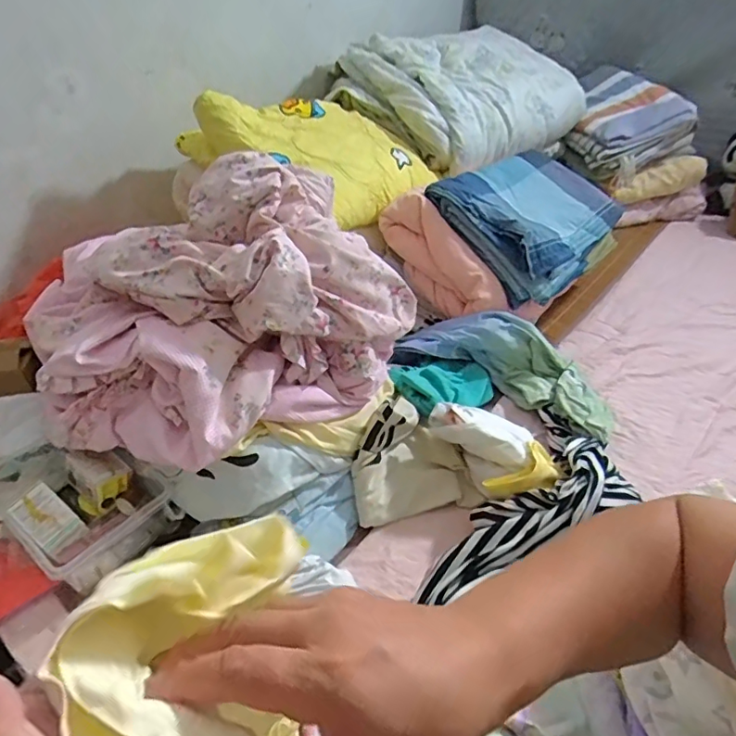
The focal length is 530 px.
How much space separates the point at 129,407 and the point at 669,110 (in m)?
1.510

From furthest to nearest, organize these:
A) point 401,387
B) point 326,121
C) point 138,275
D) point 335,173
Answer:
point 326,121, point 335,173, point 401,387, point 138,275

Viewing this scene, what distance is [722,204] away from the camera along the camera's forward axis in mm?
1453

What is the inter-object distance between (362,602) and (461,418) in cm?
51.5

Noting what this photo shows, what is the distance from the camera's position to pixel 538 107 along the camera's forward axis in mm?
1226

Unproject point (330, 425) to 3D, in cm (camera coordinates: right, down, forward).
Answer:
(-5.0, 7.7, 69.8)

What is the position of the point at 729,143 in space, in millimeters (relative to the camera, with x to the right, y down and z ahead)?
(1062, -661, 1548)

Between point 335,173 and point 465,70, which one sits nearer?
point 335,173

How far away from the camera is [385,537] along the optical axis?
0.719 meters

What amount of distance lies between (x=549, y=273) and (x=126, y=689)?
2.878 feet

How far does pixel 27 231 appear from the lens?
37.86 inches

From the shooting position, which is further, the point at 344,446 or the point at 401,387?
the point at 401,387

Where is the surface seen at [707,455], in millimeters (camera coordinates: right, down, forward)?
(547, 141, 848)

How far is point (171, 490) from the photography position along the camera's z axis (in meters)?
0.690

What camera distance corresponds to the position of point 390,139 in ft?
3.613

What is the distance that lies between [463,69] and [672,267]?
2.265ft

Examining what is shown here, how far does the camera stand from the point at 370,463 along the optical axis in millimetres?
720

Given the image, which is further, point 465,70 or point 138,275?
point 465,70

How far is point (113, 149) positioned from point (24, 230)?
0.223 metres

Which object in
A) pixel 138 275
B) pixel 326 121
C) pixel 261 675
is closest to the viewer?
pixel 261 675

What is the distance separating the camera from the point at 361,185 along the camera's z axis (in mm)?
952

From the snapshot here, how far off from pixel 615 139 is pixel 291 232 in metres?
1.071

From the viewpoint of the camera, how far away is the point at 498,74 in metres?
1.213
